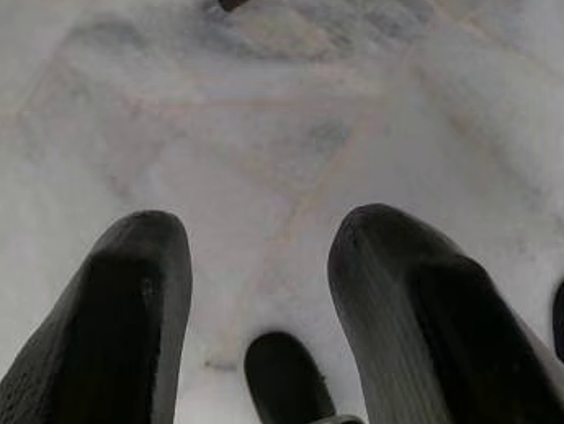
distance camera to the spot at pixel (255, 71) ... 72 centimeters
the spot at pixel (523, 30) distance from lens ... 72 centimeters
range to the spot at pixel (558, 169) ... 70 centimeters
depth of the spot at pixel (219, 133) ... 71 centimeters
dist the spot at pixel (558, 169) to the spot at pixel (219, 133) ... 35 centimeters
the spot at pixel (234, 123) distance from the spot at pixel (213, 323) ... 21 centimeters
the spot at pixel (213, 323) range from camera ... 68 centimeters
